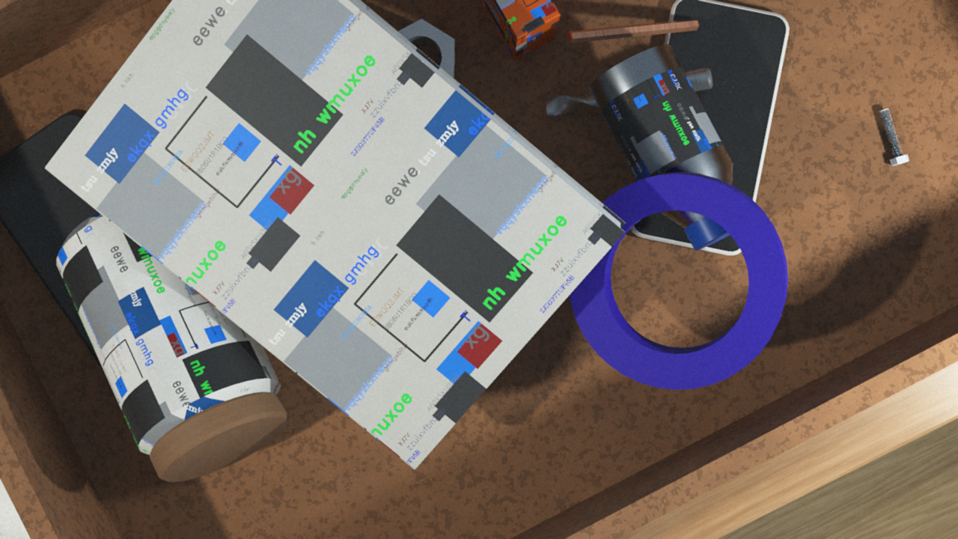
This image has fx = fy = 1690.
Input: How far does the bottle seen at (663, 129) sit from the book seen at (337, 203)?
Output: 0.182 m
Input: So how far away from us is the bottle seen at (663, 129) in this picture?
Output: 0.907 m
Input: From where this photo was taken, how far away is the book seen at (337, 203)?
Output: 0.861 m
